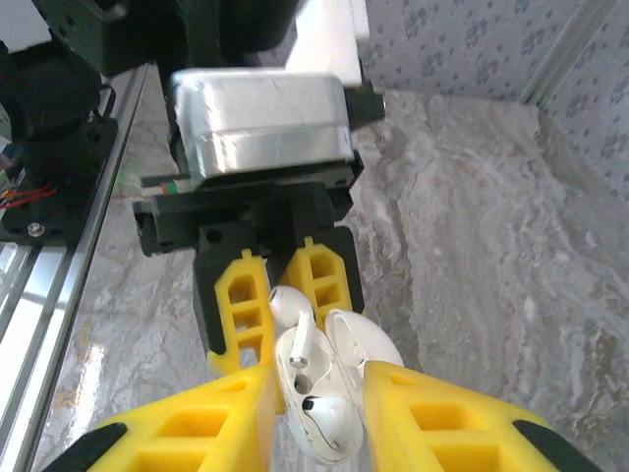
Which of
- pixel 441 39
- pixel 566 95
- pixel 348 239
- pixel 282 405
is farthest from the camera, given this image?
pixel 566 95

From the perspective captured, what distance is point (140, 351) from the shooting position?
1.035 ft

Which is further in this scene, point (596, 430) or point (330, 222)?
point (596, 430)

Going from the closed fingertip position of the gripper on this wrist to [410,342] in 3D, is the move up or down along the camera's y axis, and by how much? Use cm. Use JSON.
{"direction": "down", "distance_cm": 6.6}

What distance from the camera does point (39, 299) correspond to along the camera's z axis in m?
0.330

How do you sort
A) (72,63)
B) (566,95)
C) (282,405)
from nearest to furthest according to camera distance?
1. (282,405)
2. (72,63)
3. (566,95)

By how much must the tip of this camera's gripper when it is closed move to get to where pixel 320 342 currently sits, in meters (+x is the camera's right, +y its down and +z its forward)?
(0.001, 0.003, 0.047)

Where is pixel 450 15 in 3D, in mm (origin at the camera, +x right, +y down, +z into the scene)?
(227, -373, 642)

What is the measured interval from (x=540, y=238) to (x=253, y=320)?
0.471 metres

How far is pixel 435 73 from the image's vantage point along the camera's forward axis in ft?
2.366

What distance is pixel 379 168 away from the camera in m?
0.527

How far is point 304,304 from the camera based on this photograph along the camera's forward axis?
14.2 centimetres

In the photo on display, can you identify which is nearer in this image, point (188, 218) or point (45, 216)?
point (188, 218)

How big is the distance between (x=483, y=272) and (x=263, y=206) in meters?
0.357

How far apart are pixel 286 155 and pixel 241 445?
6.4cm

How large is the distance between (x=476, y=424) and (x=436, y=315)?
34.2 centimetres

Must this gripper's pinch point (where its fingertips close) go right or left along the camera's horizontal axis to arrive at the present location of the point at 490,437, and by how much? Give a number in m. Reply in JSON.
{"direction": "right", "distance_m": 0.026}

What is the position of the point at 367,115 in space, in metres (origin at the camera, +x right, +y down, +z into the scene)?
(0.015, -0.036, 0.115)

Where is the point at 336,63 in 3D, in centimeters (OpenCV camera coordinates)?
(0.6, -5.1, 11.2)

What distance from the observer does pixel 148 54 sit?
0.682 feet

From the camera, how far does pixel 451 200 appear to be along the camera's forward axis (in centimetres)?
51.1

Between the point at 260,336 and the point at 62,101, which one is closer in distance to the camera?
the point at 260,336

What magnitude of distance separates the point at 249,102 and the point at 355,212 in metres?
0.377

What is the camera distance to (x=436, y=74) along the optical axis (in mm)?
723

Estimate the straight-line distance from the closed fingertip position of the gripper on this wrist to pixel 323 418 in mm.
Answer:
41

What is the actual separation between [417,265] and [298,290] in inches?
12.04

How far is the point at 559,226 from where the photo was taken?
0.517m
